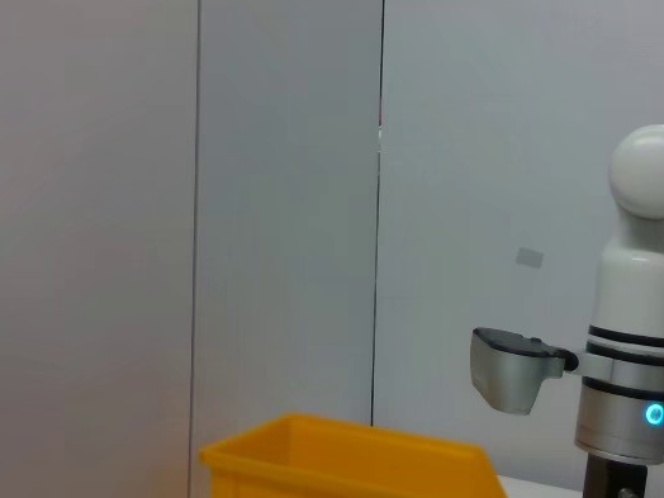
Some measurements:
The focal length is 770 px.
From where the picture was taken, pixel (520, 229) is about 98.2 cm away.
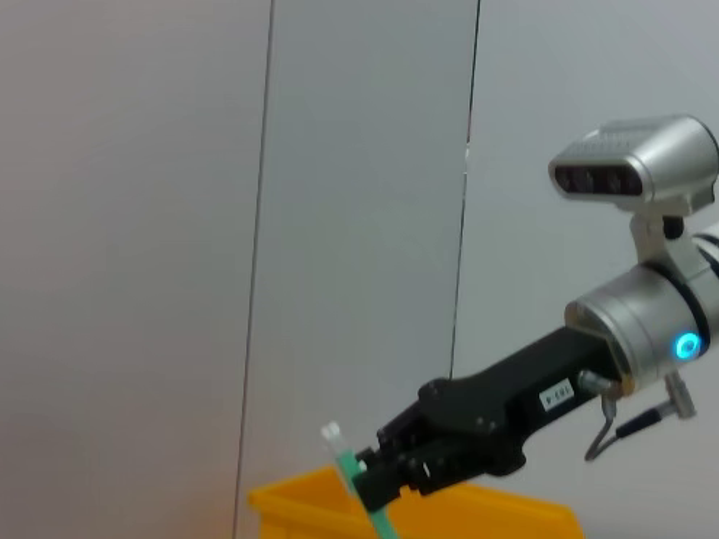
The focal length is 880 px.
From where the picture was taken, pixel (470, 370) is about 105.4 cm away.
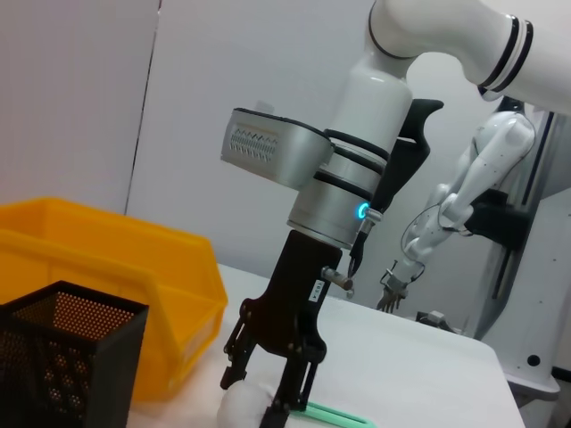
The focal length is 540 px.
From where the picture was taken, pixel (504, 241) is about 199.1 cm away.
